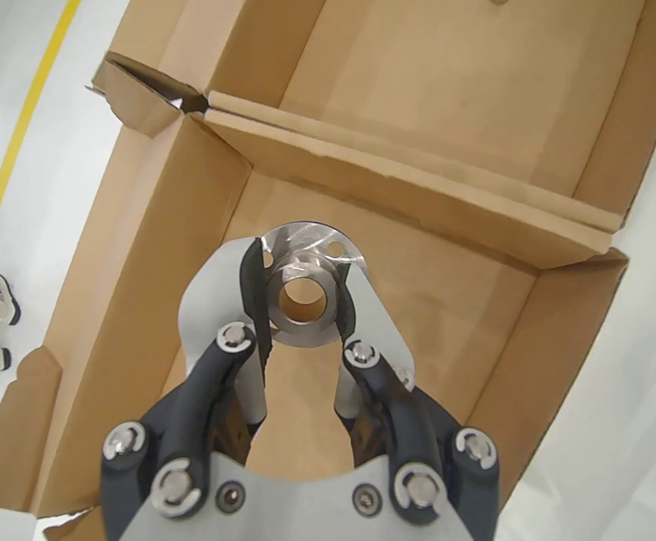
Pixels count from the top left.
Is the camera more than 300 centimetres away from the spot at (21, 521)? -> no
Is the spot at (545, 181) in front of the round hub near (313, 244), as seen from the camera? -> no
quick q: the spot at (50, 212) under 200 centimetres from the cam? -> yes
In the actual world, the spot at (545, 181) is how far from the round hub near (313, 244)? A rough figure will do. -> 15 centimetres
